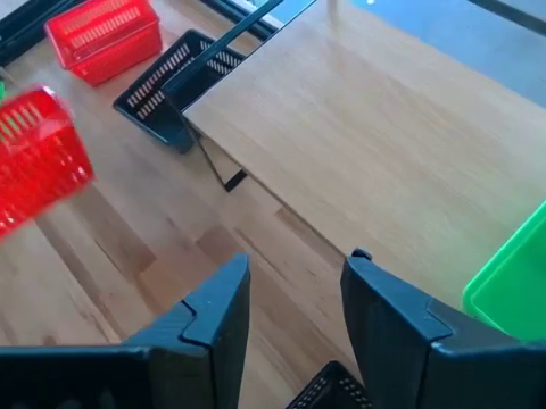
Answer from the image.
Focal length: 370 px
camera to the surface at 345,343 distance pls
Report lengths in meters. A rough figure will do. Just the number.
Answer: 0.38
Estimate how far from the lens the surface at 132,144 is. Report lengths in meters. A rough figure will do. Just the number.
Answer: 0.51
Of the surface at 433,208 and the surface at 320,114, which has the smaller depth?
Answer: surface at 433,208
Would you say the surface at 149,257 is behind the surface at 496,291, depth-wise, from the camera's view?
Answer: Yes.
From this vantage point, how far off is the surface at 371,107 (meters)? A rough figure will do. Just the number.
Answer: 0.31
